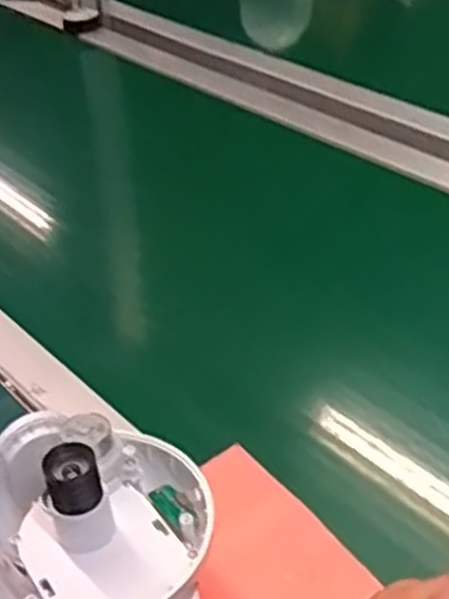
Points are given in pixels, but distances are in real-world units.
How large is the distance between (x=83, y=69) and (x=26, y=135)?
12.9 centimetres

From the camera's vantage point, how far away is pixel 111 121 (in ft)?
4.38

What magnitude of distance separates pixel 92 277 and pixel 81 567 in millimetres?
1069

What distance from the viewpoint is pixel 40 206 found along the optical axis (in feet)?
4.24

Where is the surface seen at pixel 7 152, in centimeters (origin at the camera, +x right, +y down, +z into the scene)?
(-30.9, -20.6, 119.9)

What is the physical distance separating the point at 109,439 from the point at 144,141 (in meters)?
1.03

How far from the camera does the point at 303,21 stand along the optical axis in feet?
4.84

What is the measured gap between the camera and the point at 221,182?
1307 millimetres

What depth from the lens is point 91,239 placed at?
4.664 ft

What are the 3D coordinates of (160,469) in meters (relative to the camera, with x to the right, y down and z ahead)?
(-0.033, 0.087, 0.419)

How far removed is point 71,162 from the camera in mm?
1353

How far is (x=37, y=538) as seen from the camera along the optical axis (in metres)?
0.37

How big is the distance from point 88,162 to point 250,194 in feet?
0.89

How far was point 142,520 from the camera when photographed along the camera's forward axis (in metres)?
0.38

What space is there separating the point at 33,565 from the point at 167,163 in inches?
42.54

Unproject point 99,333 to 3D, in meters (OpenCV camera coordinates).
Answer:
(-0.220, 0.062, 1.457)

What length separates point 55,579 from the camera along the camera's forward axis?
359 mm
